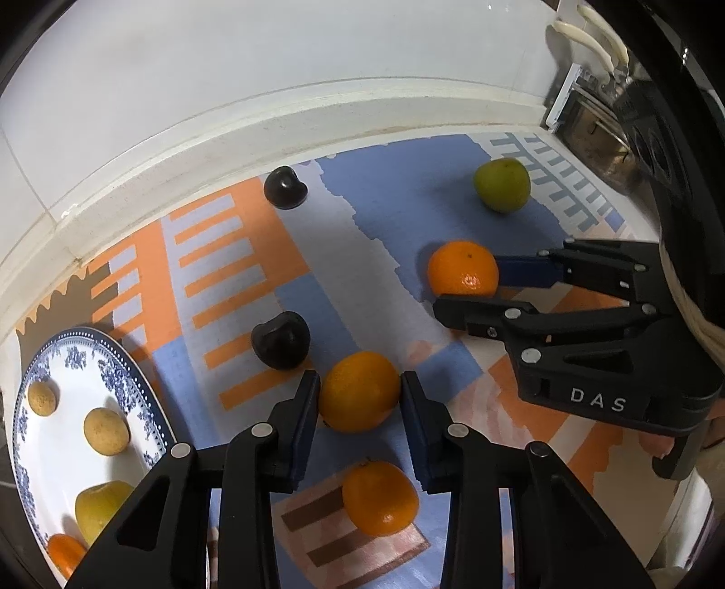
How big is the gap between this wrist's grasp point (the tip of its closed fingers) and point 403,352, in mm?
30

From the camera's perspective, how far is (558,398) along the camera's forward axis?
0.223ft

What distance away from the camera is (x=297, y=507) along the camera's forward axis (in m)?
0.10

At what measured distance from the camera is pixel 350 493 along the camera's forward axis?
93 mm

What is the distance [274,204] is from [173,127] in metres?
0.11

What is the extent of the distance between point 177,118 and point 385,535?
0.947ft

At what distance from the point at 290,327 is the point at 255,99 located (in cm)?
19.1

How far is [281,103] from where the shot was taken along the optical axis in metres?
0.18

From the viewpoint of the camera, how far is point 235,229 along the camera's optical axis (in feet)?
0.57

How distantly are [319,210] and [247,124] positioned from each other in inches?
3.94

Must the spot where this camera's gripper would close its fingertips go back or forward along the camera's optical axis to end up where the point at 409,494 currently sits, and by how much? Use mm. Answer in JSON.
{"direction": "back", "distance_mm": 38}

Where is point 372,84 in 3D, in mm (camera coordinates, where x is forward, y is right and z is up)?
(205, 13, 216)

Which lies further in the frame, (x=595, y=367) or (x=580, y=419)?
(x=580, y=419)

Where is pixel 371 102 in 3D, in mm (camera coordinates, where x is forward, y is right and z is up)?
(211, 12, 195)

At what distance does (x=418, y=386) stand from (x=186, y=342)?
0.411 ft

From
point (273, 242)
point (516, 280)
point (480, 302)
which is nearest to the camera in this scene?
point (480, 302)

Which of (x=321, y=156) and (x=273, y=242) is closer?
(x=273, y=242)

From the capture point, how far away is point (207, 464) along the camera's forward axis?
0.210 ft

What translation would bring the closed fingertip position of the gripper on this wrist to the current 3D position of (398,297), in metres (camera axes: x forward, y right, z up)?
(0.029, 0.023, 0.041)

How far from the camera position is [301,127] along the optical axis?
0.20 meters

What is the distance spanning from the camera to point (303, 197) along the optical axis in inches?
7.14

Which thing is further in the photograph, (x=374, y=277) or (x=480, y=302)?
(x=374, y=277)

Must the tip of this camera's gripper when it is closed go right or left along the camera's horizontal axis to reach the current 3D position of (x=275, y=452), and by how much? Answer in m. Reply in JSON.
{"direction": "left", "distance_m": 0.024}

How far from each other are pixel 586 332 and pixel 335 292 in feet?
0.41

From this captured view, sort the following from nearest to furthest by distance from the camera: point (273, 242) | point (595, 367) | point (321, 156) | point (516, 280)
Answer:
point (595, 367) → point (516, 280) → point (273, 242) → point (321, 156)

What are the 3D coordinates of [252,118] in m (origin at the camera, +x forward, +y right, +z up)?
(0.176, -0.086, 0.154)

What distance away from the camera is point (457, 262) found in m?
0.13
